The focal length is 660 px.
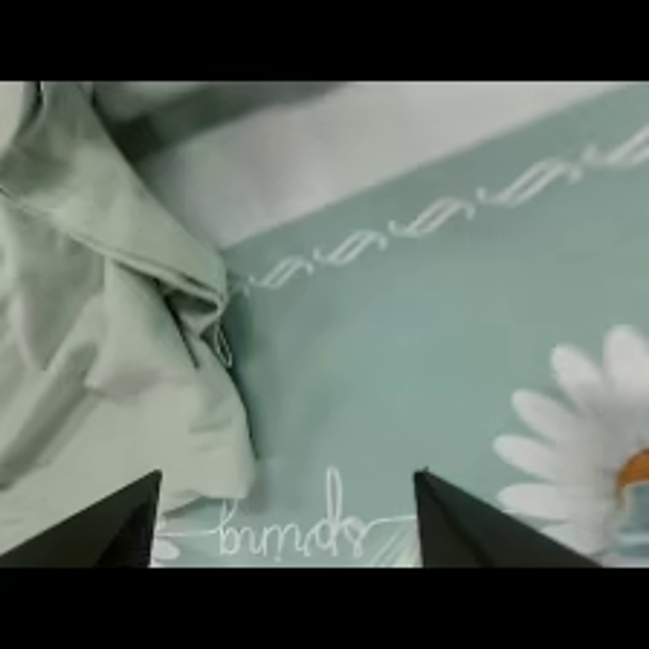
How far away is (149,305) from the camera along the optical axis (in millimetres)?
314

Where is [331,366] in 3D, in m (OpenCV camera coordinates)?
(0.021, 0.003, 0.283)

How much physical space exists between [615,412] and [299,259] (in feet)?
0.435

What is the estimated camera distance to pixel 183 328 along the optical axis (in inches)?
12.61

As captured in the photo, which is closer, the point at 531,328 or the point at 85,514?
the point at 85,514

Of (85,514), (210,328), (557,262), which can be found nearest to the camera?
(85,514)

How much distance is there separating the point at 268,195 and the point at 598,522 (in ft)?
0.584

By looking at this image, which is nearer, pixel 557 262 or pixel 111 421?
pixel 557 262

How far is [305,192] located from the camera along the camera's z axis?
0.269 metres

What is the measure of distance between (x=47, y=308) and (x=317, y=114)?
0.607 feet

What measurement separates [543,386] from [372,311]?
70mm

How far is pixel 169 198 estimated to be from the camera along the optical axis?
31.4cm

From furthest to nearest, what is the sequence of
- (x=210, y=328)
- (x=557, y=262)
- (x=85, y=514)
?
(x=210, y=328)
(x=557, y=262)
(x=85, y=514)

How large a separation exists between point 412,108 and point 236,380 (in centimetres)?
14.6

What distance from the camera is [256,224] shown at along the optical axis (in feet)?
0.943

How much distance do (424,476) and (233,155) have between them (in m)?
0.167

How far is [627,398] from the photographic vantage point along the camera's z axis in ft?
0.719

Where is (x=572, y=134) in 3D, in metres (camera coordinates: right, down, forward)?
(0.091, -0.071, 0.209)

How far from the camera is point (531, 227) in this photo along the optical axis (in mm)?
222

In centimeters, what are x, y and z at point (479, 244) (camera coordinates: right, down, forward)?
(6.9, -4.1, 23.3)

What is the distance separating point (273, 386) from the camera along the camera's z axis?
0.305m

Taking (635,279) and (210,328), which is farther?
(210,328)

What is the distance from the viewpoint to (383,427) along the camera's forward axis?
0.276 meters
